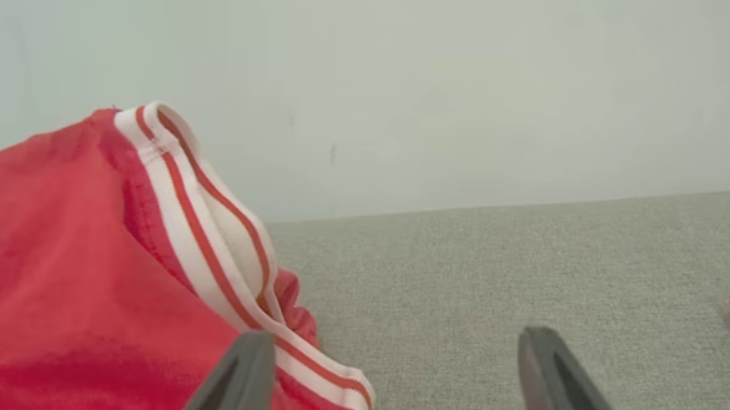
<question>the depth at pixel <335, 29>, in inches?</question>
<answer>22.6 in.</answer>
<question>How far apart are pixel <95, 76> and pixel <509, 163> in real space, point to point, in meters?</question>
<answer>0.398 m.</answer>
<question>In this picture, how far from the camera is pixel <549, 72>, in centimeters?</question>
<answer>55.7 cm.</answer>
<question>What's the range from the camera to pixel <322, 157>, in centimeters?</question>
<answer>62.0 cm.</answer>
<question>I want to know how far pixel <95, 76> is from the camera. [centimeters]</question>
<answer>62.2 cm.</answer>
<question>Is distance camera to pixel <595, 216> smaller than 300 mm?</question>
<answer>No.</answer>
